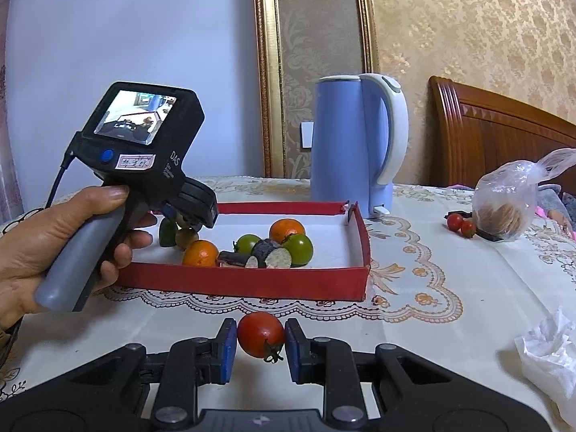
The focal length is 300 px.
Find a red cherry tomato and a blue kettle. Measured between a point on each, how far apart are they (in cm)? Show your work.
Red cherry tomato: at (260, 331), depth ≈ 13.2 cm
Blue kettle: at (360, 127), depth ≈ 40.9 cm
Gap in the image plane ≈ 27.1 cm
Depth gap = 40.9 − 13.2 = 27.7 cm
Distance = √(gap in the image plane² + depth gap²) = √(27.1² + 27.7²) = 38.8 cm
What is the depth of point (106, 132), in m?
0.193
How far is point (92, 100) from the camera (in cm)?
97.4
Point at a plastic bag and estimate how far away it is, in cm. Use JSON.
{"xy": [504, 202], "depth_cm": 32.2}
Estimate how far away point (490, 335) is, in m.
0.196
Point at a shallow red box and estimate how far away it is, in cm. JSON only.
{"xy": [336, 275], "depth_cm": 25.3}
